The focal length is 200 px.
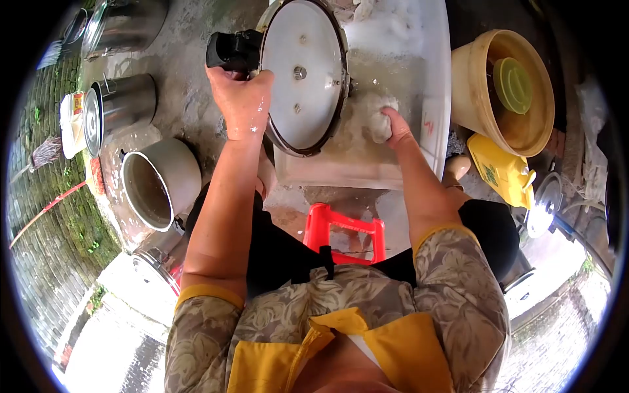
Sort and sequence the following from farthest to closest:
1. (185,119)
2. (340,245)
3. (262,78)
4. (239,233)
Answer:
(340,245) > (185,119) > (239,233) > (262,78)

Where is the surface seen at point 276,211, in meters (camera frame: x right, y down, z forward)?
(-0.162, 0.024, 0.812)

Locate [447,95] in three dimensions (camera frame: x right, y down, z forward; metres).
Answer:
(0.322, -0.269, 0.361)

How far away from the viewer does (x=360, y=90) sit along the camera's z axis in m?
0.50

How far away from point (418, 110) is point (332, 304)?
0.61 meters

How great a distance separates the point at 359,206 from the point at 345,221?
0.344ft

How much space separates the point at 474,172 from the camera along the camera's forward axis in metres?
0.60

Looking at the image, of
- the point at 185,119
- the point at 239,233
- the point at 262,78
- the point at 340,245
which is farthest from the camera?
the point at 340,245

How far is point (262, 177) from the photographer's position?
23.33 inches

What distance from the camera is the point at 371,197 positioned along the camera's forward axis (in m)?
0.70

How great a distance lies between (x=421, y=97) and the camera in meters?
0.50

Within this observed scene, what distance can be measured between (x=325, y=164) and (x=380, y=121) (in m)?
0.20

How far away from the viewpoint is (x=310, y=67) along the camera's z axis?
1.256 feet

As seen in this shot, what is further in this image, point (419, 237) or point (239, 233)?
point (419, 237)

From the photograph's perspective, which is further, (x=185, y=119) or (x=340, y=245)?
(x=340, y=245)

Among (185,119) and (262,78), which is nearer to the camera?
(262,78)

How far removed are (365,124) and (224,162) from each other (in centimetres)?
37.4

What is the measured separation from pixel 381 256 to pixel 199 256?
1.767ft

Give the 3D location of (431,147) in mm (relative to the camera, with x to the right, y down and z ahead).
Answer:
(324, -162, 482)

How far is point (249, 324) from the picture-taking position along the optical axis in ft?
0.66

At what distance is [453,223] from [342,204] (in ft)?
1.68

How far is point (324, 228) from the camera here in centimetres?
65.5

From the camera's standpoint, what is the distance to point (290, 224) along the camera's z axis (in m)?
0.85
